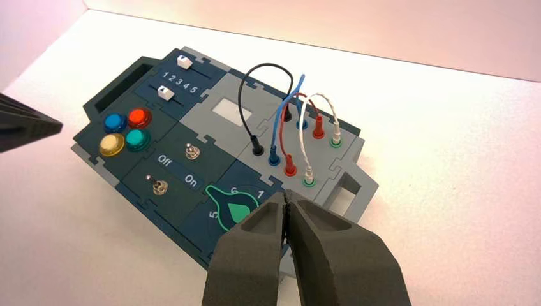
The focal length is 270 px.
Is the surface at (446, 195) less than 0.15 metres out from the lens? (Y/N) N
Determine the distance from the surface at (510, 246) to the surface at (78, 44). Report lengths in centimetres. 83.4 centimetres
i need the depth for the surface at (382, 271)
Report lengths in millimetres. 71 millimetres
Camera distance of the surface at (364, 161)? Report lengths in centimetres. 37.9 centimetres
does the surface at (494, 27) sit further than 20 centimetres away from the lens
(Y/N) Y
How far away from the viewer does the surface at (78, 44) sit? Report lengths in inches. 23.7 inches
